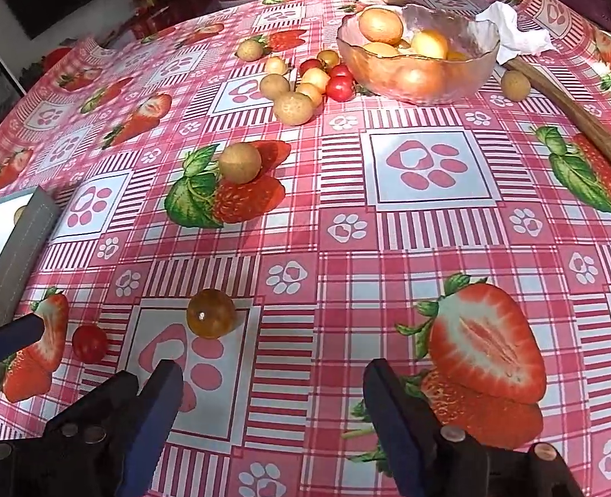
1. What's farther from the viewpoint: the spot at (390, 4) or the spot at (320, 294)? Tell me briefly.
I think the spot at (390, 4).
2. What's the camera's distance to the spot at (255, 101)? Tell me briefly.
27cm.
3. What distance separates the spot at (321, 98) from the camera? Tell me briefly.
Close to 24cm.
